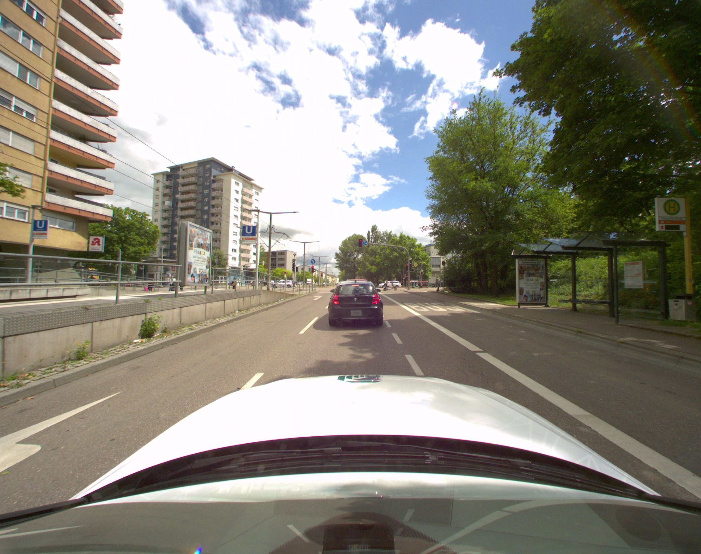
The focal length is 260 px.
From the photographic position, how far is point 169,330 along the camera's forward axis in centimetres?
685

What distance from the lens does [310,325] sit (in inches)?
329

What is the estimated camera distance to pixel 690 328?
6.33m

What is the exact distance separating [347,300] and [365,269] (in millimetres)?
64921

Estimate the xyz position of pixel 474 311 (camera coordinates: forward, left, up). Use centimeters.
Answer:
(1160, -528, -157)

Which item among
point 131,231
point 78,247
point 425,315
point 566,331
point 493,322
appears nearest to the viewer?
point 566,331

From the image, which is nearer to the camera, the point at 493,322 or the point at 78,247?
the point at 493,322

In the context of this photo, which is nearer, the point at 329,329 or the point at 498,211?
the point at 329,329

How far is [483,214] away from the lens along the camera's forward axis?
16680mm

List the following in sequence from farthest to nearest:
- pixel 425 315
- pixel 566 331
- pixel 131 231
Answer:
pixel 131 231 → pixel 425 315 → pixel 566 331

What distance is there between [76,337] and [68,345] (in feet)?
0.59

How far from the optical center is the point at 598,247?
9.02m

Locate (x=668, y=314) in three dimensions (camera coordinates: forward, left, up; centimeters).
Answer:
(727, -866, -106)

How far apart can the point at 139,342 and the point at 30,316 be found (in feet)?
6.55

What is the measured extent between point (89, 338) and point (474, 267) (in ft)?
81.6

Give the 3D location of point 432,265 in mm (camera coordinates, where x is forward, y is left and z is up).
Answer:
(65182, -19169, 2491)

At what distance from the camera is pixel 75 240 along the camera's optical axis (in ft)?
81.7

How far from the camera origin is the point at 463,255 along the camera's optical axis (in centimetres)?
2190

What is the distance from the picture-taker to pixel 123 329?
5.48m

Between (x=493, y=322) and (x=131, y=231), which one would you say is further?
(x=131, y=231)

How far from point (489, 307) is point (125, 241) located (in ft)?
142

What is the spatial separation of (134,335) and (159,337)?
470mm

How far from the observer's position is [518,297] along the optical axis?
1201 cm
